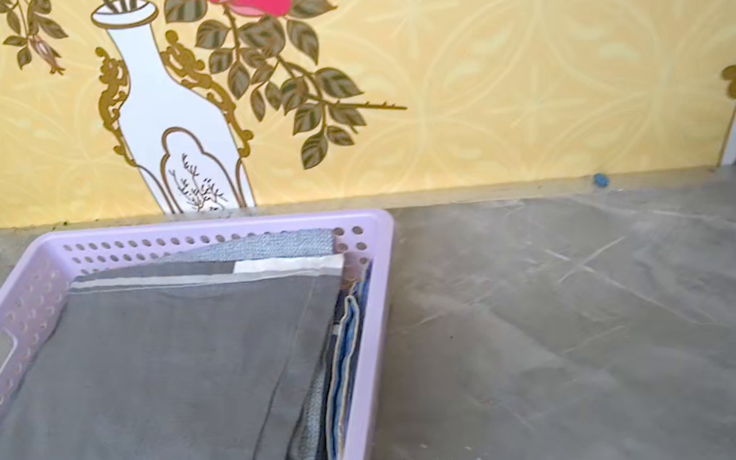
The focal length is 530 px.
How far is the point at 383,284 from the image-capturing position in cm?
35.5

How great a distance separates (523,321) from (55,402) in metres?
0.362

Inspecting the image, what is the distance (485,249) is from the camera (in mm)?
478

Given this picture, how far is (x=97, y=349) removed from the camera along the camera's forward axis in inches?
15.59

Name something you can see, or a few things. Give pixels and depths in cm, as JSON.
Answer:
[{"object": "folded grey pillowcase", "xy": [158, 407], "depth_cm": 34.4}]

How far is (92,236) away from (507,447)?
376mm

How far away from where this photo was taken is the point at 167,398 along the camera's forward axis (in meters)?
0.349

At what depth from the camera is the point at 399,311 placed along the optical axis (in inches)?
17.54

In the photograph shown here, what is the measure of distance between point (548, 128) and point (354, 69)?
0.175m

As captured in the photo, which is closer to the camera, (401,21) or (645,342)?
(645,342)

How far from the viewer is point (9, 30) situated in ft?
1.594

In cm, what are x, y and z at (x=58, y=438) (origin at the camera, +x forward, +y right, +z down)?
(34.4, -22.3, 14.0)

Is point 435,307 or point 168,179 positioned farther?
point 168,179

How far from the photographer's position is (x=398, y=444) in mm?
367

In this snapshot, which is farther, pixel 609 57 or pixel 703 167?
pixel 703 167

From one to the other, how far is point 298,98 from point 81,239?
0.235m

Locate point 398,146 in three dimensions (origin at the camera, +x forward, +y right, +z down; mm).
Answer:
(535, 25, -72)

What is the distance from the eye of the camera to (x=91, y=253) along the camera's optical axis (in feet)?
1.544
